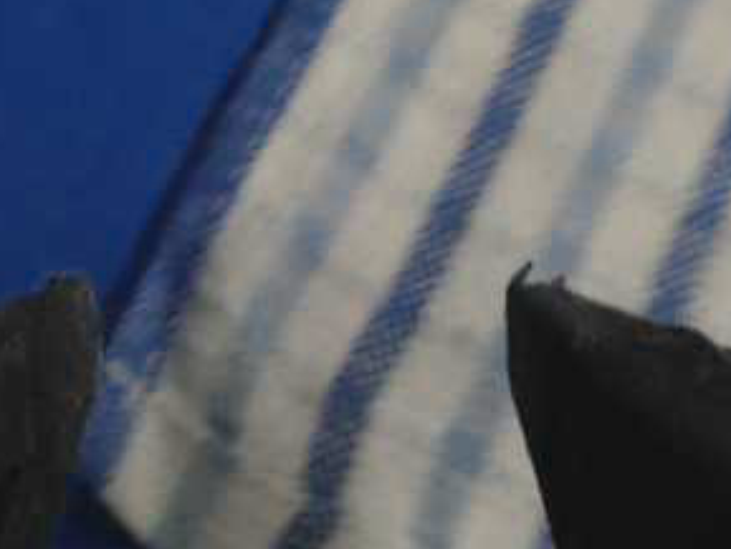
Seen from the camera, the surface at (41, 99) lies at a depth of 180 mm.
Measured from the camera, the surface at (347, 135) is 181 mm away.
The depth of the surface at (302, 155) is 180 mm.
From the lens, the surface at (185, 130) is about 182 mm away.
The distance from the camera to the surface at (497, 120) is 182 mm.
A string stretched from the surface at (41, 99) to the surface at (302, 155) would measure 30 mm.
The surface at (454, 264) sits 178 mm from the camera.
